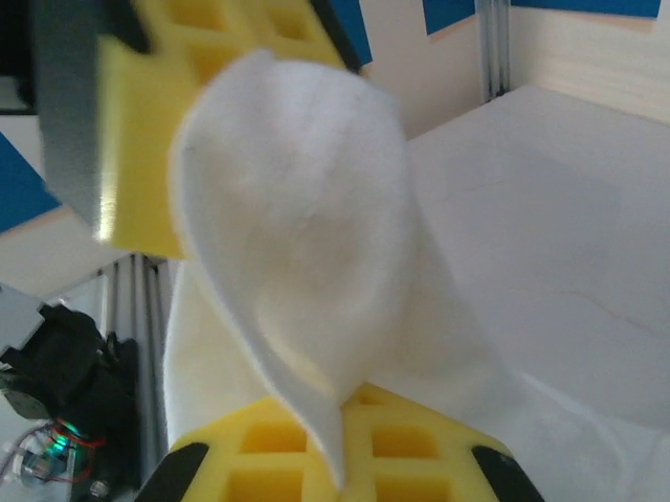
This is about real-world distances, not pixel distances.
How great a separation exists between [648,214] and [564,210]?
0.263 ft

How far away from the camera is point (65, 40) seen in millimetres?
62

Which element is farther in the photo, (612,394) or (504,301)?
(504,301)

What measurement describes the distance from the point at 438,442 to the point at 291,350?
0.091 feet

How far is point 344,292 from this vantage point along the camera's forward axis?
0.071 m

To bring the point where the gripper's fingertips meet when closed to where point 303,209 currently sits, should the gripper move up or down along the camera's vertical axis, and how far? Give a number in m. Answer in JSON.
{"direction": "up", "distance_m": 0.040}

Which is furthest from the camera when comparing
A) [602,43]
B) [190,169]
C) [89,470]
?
[602,43]

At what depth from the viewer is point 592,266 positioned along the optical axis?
0.415 meters

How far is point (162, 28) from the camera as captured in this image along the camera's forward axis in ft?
0.190

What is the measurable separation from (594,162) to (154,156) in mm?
602

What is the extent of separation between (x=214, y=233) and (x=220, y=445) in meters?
0.033

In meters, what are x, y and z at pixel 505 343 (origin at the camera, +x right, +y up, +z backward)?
(0.160, -0.086, -0.381)

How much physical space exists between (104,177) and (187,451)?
4.4cm

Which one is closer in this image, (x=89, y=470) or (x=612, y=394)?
(x=612, y=394)

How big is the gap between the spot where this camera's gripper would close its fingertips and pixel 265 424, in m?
0.026

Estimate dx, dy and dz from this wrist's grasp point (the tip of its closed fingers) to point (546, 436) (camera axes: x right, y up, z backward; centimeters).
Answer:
(16.3, -10.9, -22.0)

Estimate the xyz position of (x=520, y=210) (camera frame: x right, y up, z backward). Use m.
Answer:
(0.231, 0.050, -0.503)

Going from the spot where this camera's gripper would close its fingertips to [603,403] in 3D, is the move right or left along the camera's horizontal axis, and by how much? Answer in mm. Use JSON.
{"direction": "right", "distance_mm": 211}

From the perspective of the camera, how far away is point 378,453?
0.072m

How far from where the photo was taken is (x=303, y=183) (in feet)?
0.205

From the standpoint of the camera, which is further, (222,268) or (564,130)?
(564,130)

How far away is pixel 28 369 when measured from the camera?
1.120ft

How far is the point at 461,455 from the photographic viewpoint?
6.1 cm

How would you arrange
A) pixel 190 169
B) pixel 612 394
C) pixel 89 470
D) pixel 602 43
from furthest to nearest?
pixel 602 43, pixel 89 470, pixel 612 394, pixel 190 169

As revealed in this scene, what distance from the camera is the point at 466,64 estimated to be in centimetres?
74.8

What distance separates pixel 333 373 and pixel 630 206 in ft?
1.689

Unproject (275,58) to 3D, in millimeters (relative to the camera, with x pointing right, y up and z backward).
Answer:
(-9, 32, -68)
